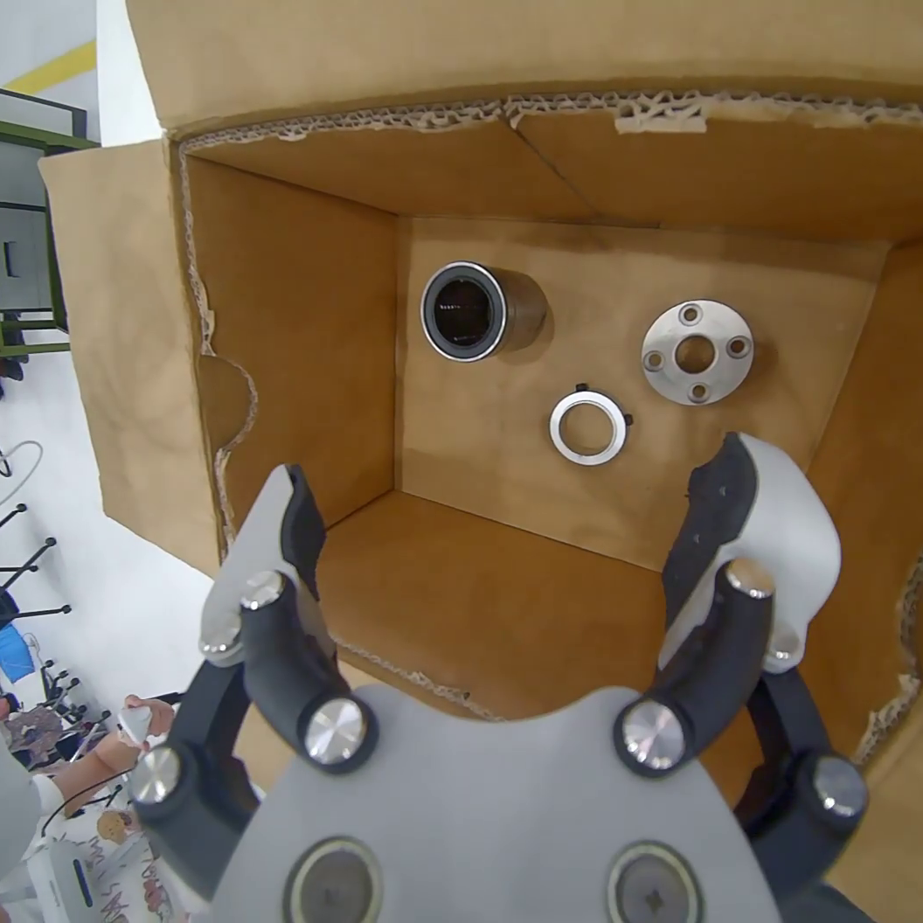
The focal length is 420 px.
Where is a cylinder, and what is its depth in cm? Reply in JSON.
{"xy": [477, 312], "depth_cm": 23.8}
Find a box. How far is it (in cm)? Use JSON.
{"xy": [877, 187], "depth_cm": 11.8}
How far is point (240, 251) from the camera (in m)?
0.192
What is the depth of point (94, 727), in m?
2.593
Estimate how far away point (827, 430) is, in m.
0.222
